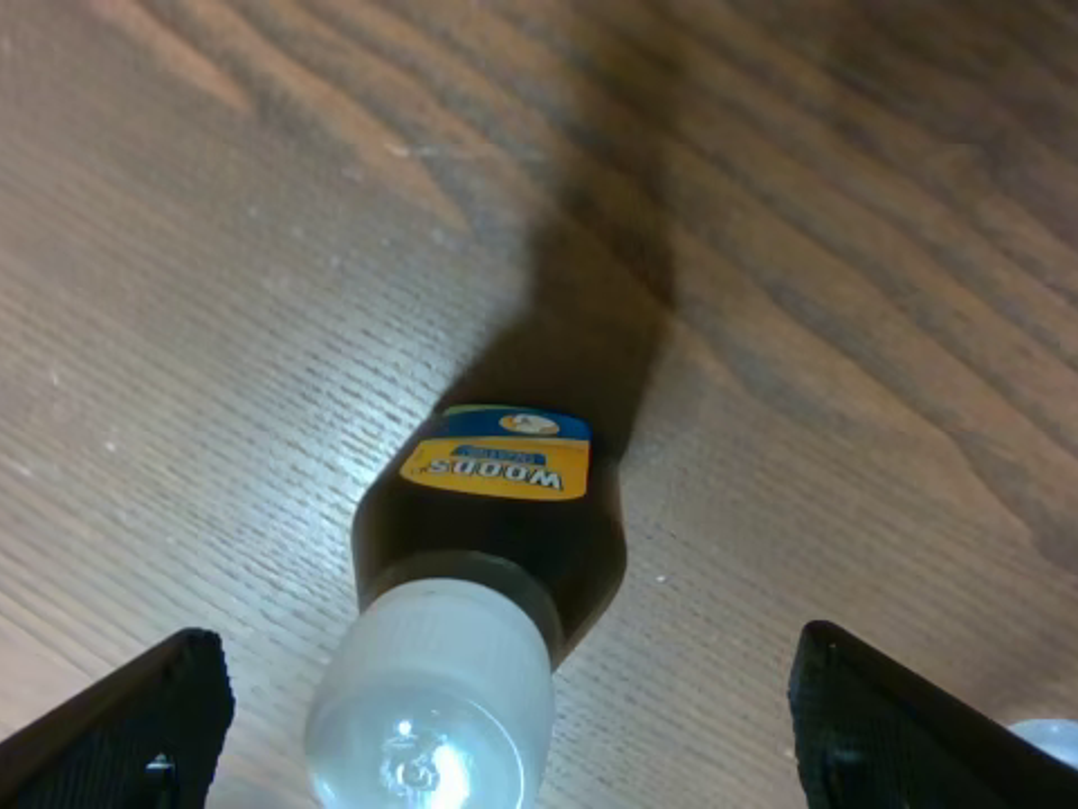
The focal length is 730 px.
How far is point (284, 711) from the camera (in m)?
0.222
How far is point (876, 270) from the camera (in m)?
0.167
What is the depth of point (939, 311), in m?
0.168
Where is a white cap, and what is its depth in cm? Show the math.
Location: (432, 711)
Edge pixels: (317, 694), (551, 694)
Span in pixels = 551 - 317 = 234 px
Real span ≈ 2.9 cm
Distance = focal length × real span / span in pixels = 730 × 2.9 / 234 = 9.0 cm
